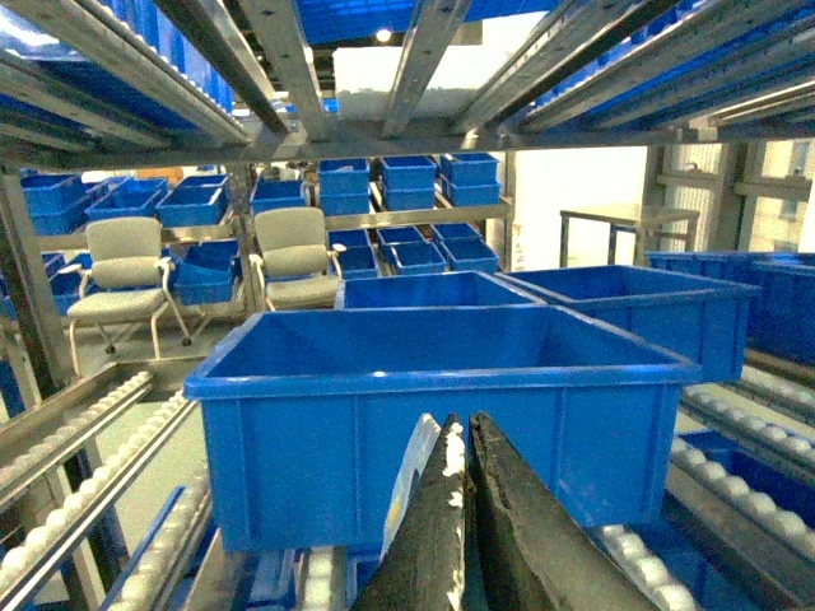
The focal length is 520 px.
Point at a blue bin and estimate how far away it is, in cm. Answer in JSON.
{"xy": [692, 315], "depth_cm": 84.4}
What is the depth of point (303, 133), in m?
1.028
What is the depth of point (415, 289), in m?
1.167
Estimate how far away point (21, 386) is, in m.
0.993
